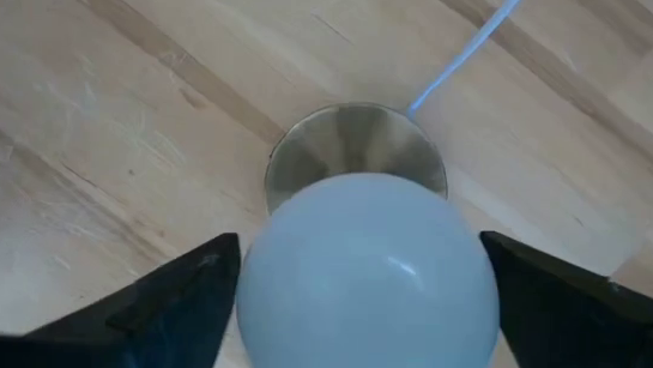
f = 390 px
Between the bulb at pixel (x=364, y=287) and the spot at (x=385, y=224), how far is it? 14 mm
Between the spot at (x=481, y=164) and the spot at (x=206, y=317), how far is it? 179 mm
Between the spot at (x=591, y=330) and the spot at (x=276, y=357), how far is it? 63 mm
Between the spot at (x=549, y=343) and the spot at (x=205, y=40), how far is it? 210 mm
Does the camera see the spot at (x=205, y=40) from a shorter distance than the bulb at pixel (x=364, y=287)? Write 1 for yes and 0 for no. 0
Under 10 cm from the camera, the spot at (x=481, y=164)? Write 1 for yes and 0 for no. 0
